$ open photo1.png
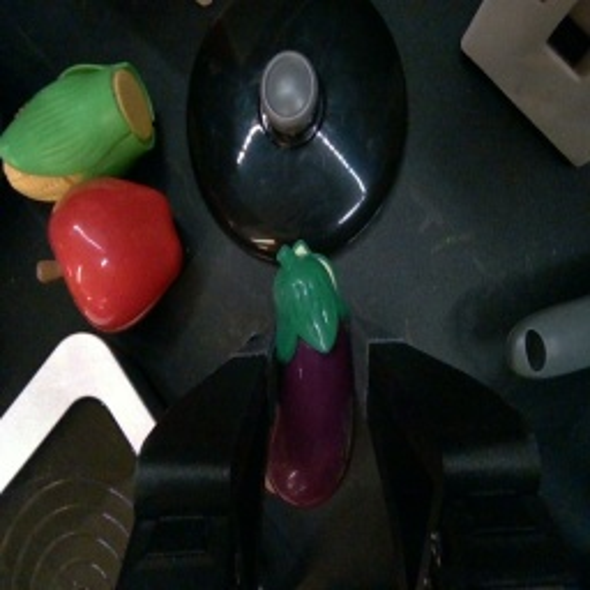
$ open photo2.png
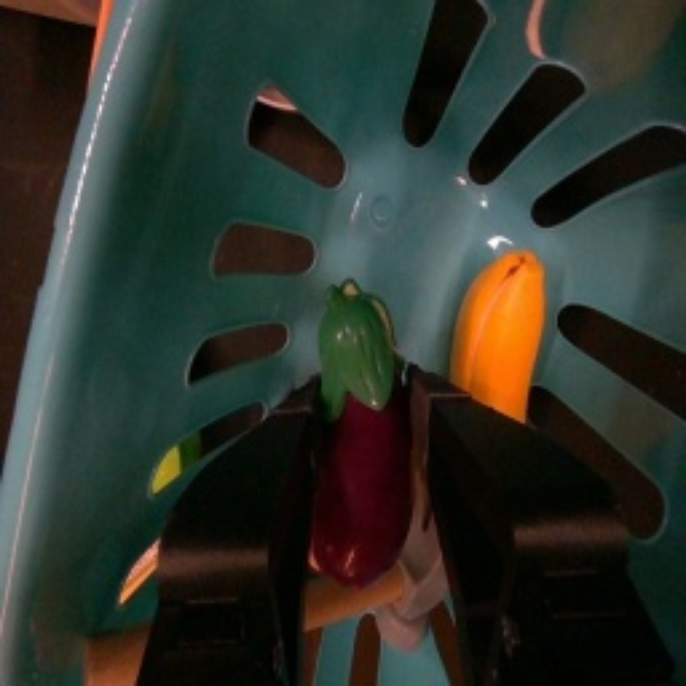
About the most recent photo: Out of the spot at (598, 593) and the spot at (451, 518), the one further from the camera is the spot at (451, 518).
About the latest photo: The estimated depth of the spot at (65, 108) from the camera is 197 millimetres.
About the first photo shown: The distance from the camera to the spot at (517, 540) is 66 millimetres.
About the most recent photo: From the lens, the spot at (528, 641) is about 69 millimetres away.
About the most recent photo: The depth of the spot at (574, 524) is 71 millimetres.
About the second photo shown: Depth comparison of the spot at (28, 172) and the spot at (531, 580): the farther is the spot at (28, 172).
